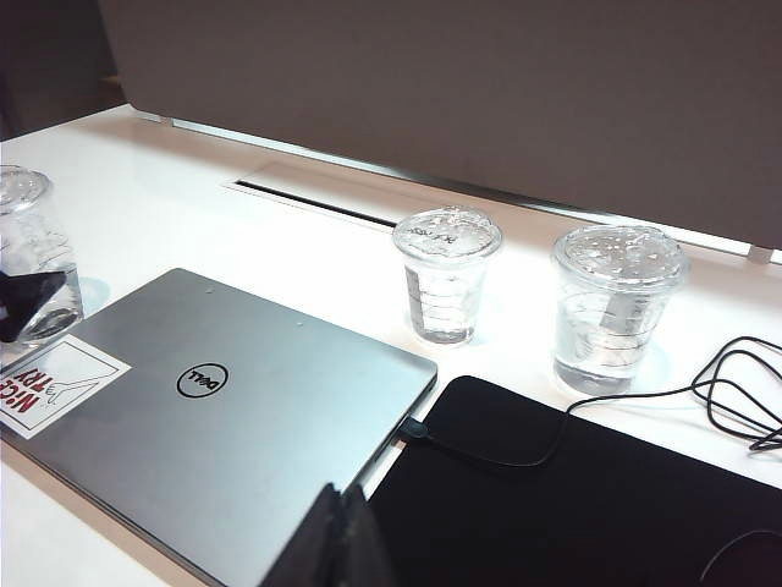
**Which side of the lid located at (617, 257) is the cup on, right or left?**
left

**In a copy of this image mirrored left-to-right, is the laptop to the right or left of the lid?**
right

**In standard image pixel coordinates, would the check x(the laptop) < x(the cup) pass?**
yes

**Would the cup have a bigger row number than the laptop in an image array where row 0 is the top?**
no

